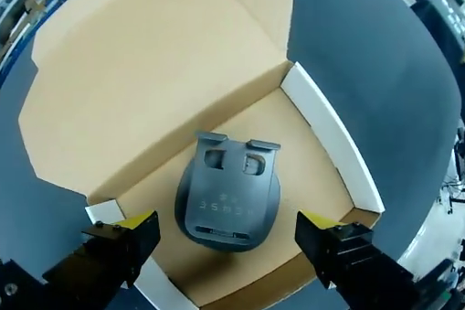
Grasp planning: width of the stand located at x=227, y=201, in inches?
3.4 inches
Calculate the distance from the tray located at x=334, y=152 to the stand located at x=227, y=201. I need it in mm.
103 millimetres
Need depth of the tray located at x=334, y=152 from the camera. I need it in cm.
15.3 centimetres
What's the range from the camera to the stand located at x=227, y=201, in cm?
14.5 centimetres
